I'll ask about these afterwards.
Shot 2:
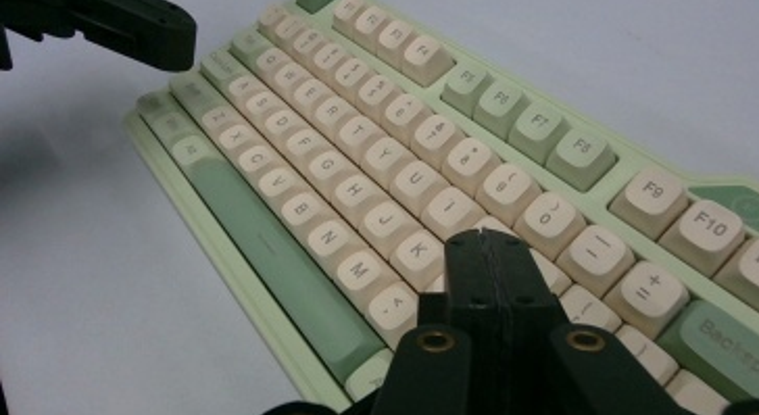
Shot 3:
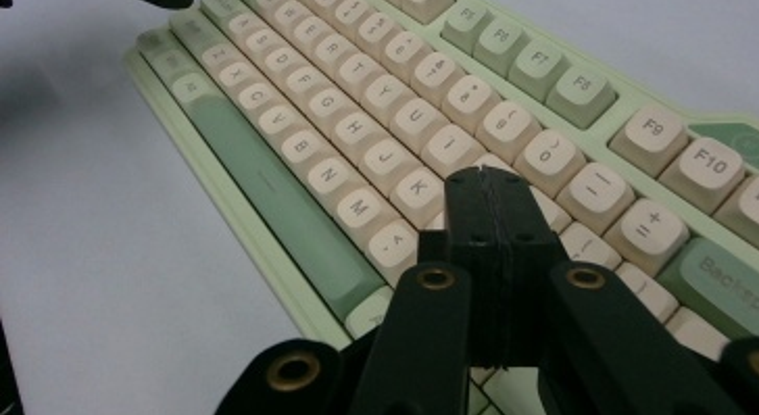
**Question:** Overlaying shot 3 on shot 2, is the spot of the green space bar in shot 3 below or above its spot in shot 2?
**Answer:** above

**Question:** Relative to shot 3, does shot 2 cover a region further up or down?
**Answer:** up

